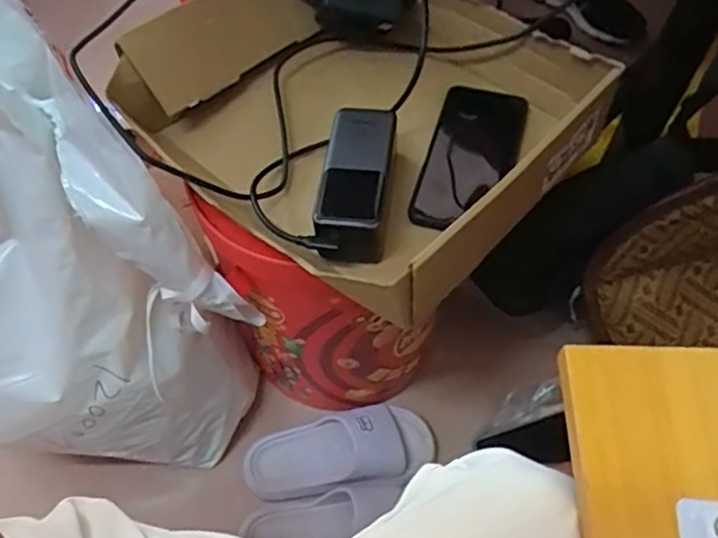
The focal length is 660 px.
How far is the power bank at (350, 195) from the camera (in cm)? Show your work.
Opposite edges: (360, 109), (345, 262)
Physical span: about 12.5 cm
Span in pixels = sqrt((360 - 345)^2 + (262 - 109)^2) = 154 px
Depth = focal length * physical span / span in pixels = 660 * 12.5 / 154 = 53.6 cm
